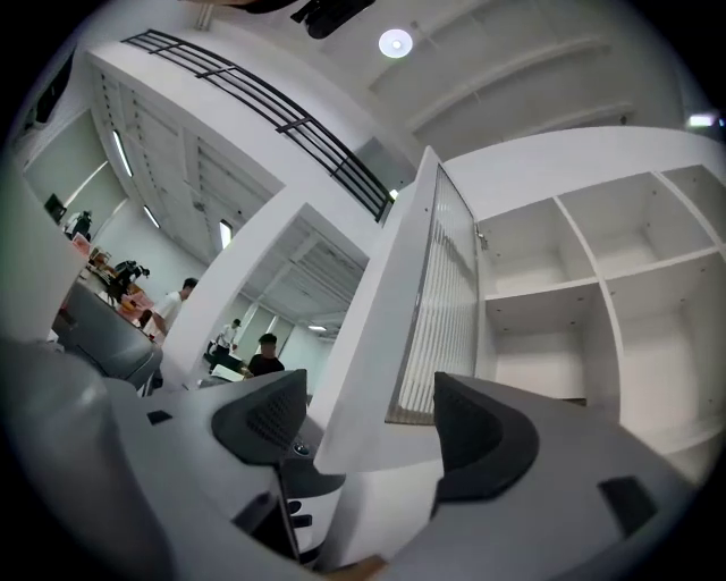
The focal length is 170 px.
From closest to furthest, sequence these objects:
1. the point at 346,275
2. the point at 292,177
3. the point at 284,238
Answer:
the point at 292,177 < the point at 284,238 < the point at 346,275

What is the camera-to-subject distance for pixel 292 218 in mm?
1235

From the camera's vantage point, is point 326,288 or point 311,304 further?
point 311,304

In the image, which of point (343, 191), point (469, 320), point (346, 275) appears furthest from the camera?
point (346, 275)

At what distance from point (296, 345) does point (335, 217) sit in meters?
6.12

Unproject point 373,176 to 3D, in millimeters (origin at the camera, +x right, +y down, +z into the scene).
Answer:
(143, -1621, 2216)

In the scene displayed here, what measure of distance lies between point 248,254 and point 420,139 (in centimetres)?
490.5

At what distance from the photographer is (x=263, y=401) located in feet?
0.17

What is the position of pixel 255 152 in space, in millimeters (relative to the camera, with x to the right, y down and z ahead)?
(-903, -1135, 1061)

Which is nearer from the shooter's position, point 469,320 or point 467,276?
point 469,320

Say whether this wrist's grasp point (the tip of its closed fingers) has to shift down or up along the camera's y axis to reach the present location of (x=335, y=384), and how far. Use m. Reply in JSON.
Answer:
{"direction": "down", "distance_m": 0.541}

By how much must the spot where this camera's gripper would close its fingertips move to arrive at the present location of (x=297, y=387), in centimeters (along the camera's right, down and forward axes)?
(-2.7, -0.2, -3.0)

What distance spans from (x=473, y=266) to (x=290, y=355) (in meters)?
7.03

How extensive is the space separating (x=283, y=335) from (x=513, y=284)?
705.4 centimetres

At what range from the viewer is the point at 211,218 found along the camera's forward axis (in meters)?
2.38

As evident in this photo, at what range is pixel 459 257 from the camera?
316mm

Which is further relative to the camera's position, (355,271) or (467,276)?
(355,271)

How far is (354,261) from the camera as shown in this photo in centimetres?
179.8

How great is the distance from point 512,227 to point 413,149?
412.9 centimetres

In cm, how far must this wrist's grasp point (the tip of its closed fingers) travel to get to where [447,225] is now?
32.0

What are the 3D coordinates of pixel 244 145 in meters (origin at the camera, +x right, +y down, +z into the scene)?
(-0.992, -1.186, 0.996)

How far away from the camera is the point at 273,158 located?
1.16m

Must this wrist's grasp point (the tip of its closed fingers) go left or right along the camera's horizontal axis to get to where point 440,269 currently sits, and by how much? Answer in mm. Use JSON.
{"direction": "right", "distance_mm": 125}

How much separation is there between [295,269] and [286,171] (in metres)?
1.88

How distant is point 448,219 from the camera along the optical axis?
32.0 cm

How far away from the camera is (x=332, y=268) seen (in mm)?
2531

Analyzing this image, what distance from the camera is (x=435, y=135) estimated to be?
127.83 inches
